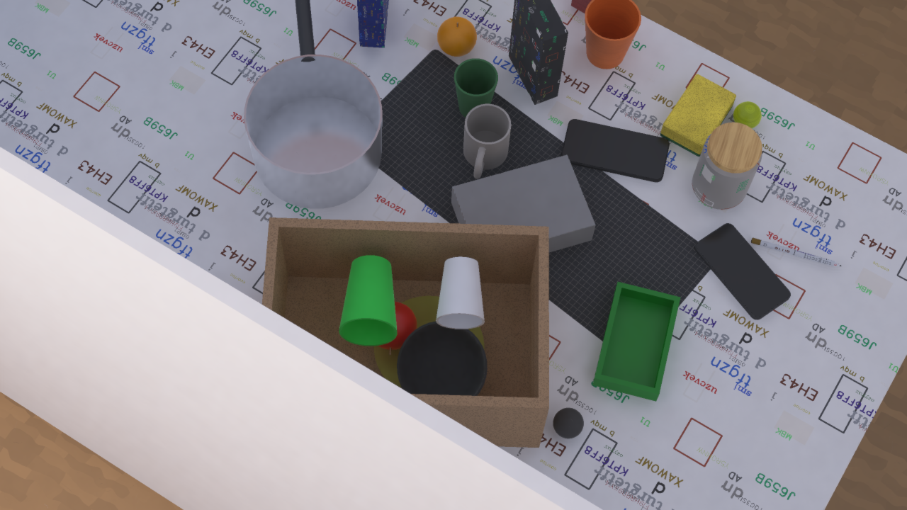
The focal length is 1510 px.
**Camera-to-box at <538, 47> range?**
~2.20 meters

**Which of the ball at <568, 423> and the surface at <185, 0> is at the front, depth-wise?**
The ball at <568, 423>

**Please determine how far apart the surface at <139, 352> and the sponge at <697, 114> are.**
~0.90 meters

